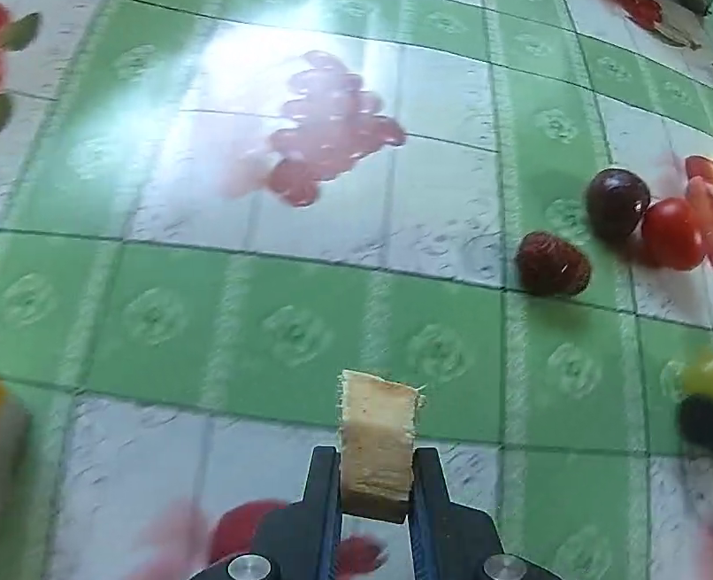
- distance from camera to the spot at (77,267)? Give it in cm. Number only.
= 18.2
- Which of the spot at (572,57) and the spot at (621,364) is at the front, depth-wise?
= spot at (621,364)
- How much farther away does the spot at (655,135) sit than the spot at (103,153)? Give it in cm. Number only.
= 5.5
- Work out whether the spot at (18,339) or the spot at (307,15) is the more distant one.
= spot at (307,15)
